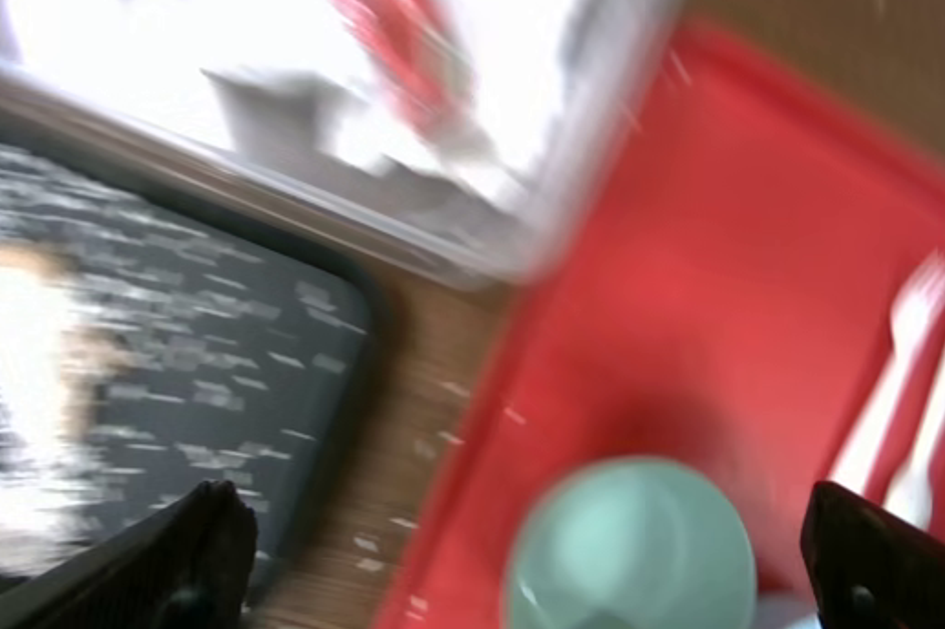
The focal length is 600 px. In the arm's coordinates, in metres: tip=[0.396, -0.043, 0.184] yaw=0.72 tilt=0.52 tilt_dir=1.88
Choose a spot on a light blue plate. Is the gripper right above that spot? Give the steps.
Light blue plate: at (631, 551)
Spot straight below the gripper: (437, 377)
Error right in the image ~ 0.102 m
Error up in the image ~ -0.093 m
Image right, in the arm's axes = (cos(yaw), sin(yaw)) = (cos(0.72), sin(0.72)) = (0.752, 0.659)
Image up, in the arm's axes = (-sin(yaw), cos(yaw)) = (-0.659, 0.752)
Move = error right * image right + error up * image up = 0.102 * (0.752, 0.659) + (-0.093) * (-0.659, 0.752) = (0.138, -0.003) m
Goal = tip + move = (0.396, -0.043) + (0.138, -0.003) = (0.534, -0.046) m
Distance to move = sqrt(0.138**2 + (-0.003)**2) = 0.138 m
Lined up (within 0.02 m)? 0.138 >= 0.02, so no
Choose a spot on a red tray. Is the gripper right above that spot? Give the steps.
Red tray: at (697, 348)
Spot straight below the gripper: (437, 377)
Error right in the image ~ 0.139 m
Error up in the image ~ 0.013 m
Image right, in the arm's axes = (cos(yaw), sin(yaw)) = (cos(0.72), sin(0.72)) = (0.752, 0.659)
Image up, in the arm's axes = (-sin(yaw), cos(yaw)) = (-0.659, 0.752)
Move = error right * image right + error up * image up = 0.139 * (0.752, 0.659) + 0.013 * (-0.659, 0.752) = (0.096, 0.101) m
Goal = tip + move = (0.396, -0.043) + (0.096, 0.101) = (0.492, 0.058) m
Distance to move = sqrt(0.096**2 + 0.101**2) = 0.139 m
Lined up (within 0.02 m)? 0.139 >= 0.02, so no
